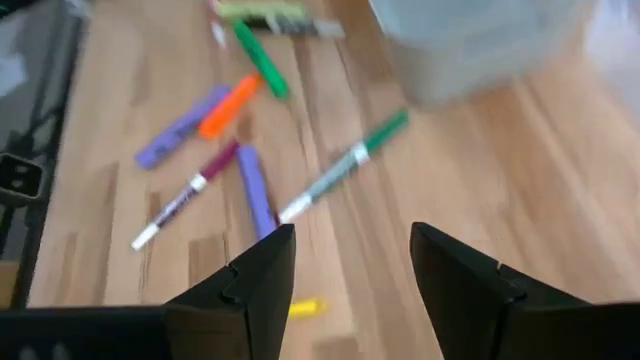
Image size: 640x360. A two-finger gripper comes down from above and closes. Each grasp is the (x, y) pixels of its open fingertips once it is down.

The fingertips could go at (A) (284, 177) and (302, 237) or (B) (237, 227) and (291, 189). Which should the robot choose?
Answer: B

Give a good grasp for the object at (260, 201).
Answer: [[303, 167], [330, 223]]

